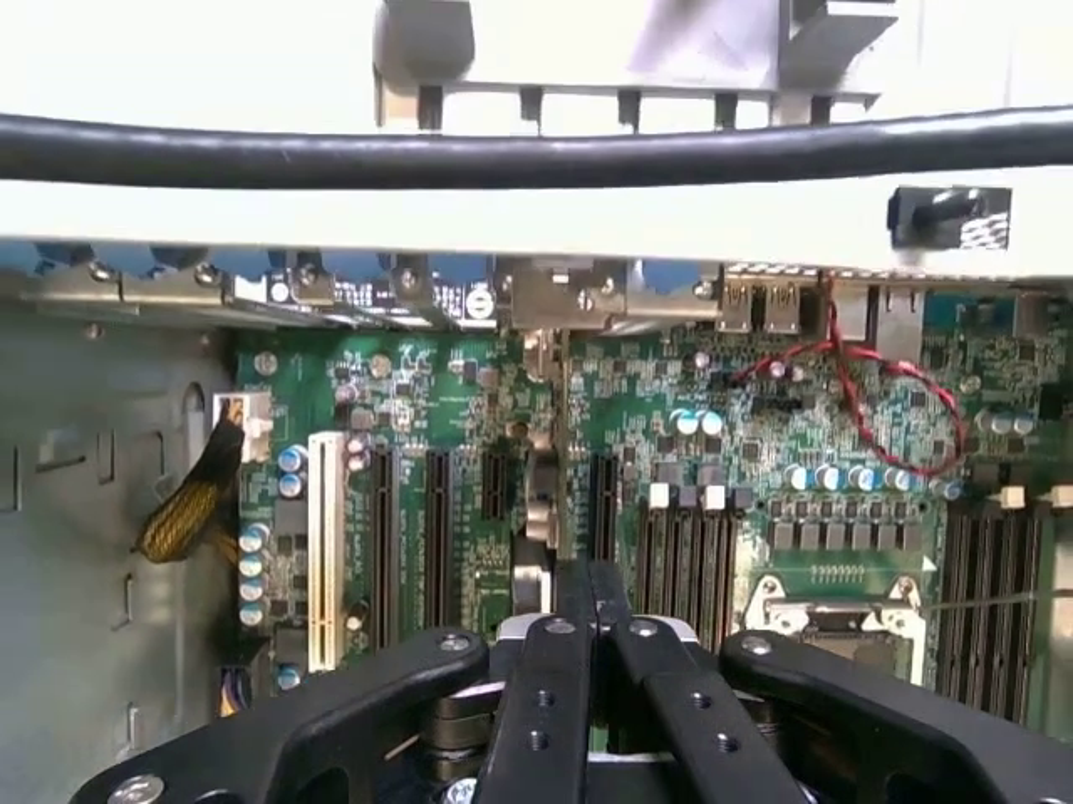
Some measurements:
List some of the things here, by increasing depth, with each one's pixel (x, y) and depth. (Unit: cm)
1. black cable: [36, 149]; 8.8 cm
2. green circuit board: [703, 488]; 23.7 cm

